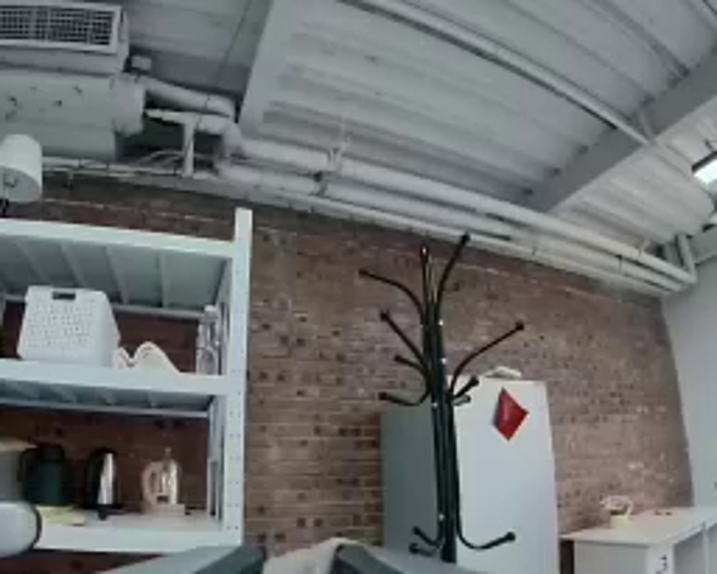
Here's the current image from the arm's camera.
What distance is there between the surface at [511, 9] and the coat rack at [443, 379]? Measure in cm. About 158.8 centimeters, straight-line.
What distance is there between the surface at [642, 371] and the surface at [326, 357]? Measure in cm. About 265.7 centimeters, straight-line.
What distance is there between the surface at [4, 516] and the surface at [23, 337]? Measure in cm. About 116.4 centimeters, straight-line.
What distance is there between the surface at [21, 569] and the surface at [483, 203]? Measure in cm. About 266.9 centimeters, straight-line.
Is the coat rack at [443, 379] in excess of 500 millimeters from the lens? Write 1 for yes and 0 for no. 1
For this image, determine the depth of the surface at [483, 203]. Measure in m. I'd estimate 2.224 meters.
